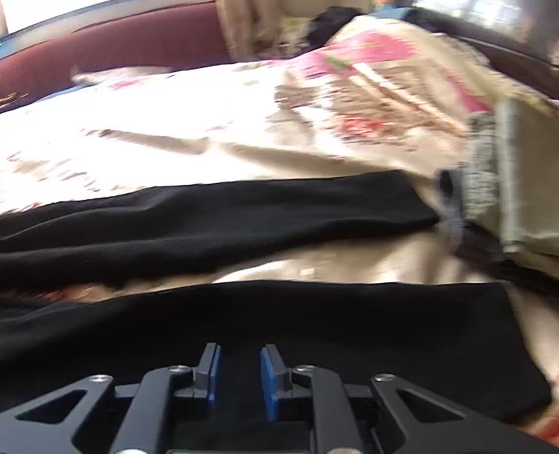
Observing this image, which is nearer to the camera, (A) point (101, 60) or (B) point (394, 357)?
(B) point (394, 357)

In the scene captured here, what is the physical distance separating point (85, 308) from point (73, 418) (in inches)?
7.43

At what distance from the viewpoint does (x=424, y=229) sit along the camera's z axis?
0.379 metres

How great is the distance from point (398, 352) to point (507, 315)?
11.4 cm

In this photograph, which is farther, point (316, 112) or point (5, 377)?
point (316, 112)

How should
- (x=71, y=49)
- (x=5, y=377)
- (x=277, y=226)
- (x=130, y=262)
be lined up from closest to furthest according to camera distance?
(x=5, y=377) → (x=130, y=262) → (x=277, y=226) → (x=71, y=49)

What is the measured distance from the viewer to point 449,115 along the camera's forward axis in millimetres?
607

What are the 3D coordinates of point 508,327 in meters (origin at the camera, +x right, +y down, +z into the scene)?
(0.191, 0.075, 0.248)

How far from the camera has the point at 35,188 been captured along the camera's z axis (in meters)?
0.497

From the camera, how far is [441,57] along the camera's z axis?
2.523ft

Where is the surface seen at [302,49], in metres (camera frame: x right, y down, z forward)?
(0.132, -0.887, 1.669)

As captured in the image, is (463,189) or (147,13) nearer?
(463,189)

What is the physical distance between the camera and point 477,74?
2.352 feet

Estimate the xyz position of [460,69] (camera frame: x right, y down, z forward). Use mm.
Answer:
(434, -382, 730)

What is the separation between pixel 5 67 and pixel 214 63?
53.70 inches

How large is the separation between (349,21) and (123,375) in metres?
1.718

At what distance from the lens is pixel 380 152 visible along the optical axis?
1.782ft

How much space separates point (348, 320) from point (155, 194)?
27.0cm

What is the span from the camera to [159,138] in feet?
1.949

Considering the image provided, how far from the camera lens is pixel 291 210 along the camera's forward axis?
0.390 m

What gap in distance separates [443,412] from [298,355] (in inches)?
6.62

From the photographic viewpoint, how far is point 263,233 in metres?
0.343

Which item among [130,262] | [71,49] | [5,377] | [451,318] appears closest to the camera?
[5,377]
